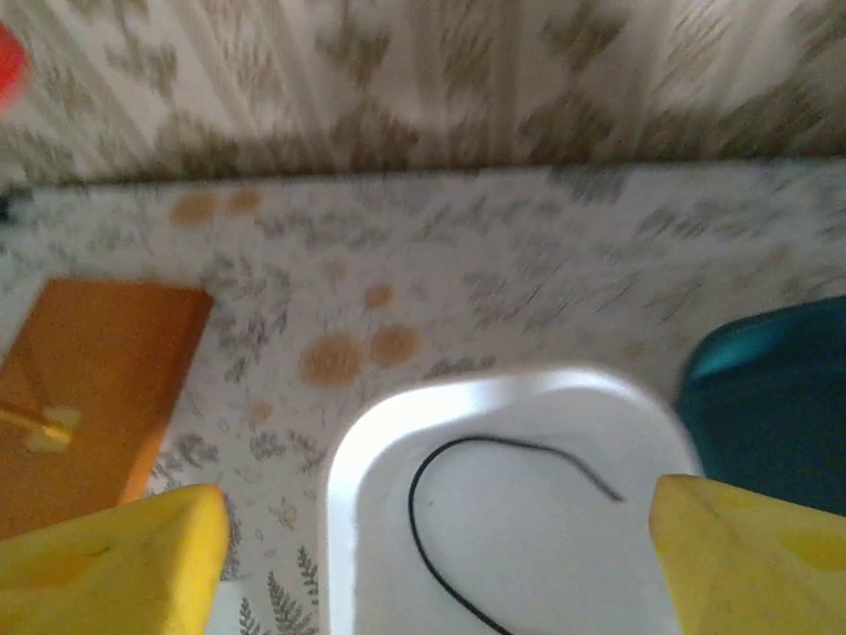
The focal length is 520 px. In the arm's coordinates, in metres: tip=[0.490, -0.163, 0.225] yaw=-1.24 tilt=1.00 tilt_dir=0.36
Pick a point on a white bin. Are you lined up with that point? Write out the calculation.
White bin: pixel (346, 457)
Going straight down, the gripper lands at: (459, 583)
Offset right in the picture ≈ -0.048 m
Offset up in the picture ≈ 0.050 m
Picture right, in the arm's axes = (cos(yaw), sin(yaw)) = (cos(-1.24), sin(-1.24)) = (0.325, -0.946)
Picture up, in the arm's axes = (-sin(yaw), cos(yaw)) = (0.946, 0.325)
Move = offset right × picture right + offset up × picture up = -0.048 × (0.325, -0.946) + 0.050 × (0.946, 0.325) = (0.032, 0.062) m
Goal = tip + move = (0.490, -0.163) + (0.032, 0.062) = (0.522, -0.101) m
Length of the move = √(0.032² + 0.062²) = 0.070 m
Lined up (within 0.02 m)? 0.070 ≥ 0.02, so no
